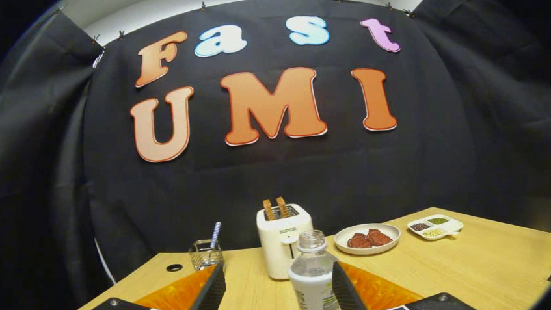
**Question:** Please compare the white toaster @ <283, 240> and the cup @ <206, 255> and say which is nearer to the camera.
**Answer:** The white toaster is nearer.

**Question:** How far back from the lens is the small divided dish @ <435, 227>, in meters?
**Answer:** It's about 0.469 meters away.

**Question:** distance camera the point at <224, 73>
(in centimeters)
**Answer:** Around 73.9 centimeters.

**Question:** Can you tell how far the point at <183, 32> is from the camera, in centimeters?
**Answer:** Somewhere near 80.5 centimeters.

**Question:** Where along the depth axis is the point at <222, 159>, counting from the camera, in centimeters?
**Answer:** About 68.7 centimeters.

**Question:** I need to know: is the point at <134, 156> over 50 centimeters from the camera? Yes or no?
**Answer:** Yes

